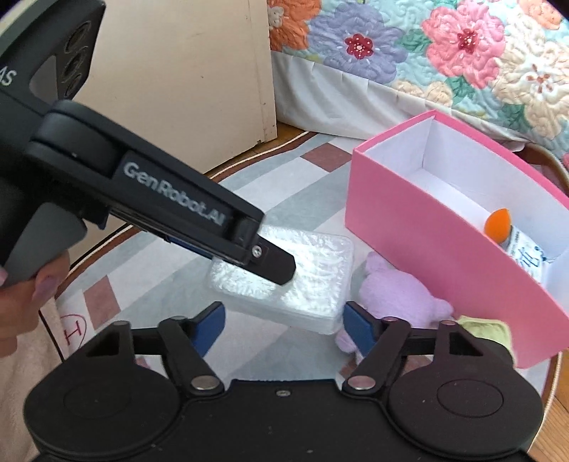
<question>I need to know which of the pink box seen at x=409, y=220 and the flowered quilt seen at x=427, y=53 is farther from the camera. Answer in a sentence.</question>
<answer>That's the flowered quilt.</answer>
<question>What's the camera depth reading for the green yarn skein seen at x=484, y=329? Answer in a sentence.</question>
<answer>It's about 6 in away.</answer>
<question>How far does the pink box seen at x=409, y=220 sit from the purple plush toy seen at x=398, y=295? Answer in a sentence.</question>
<answer>They're about 3 in apart.</answer>
<question>Tell me which of the purple plush toy seen at x=398, y=295 and the cream cabinet seen at x=178, y=89 sits nearer to the lens. Tell me briefly.</question>
<answer>Closer: the purple plush toy</answer>
<question>Give the depth of the orange-capped tube seen at x=498, y=220 relative to the camera. Tell me briefly.</question>
<answer>Close to 10 in.</answer>
<question>I need to know which is nearer the camera, the surface at x=181, y=69 or the surface at x=295, y=101. Tell me briefly.</question>
<answer>Should be the surface at x=181, y=69.</answer>
<question>What distance is the surface at x=261, y=322 from the camera at? Answer in a sentence.</question>
<answer>The surface at x=261, y=322 sits about 10 in away.</answer>
<question>How far from the camera would you say the surface at x=101, y=313 is? Tell me briefly.</question>
<answer>Roughly 10 in from the viewpoint.</answer>
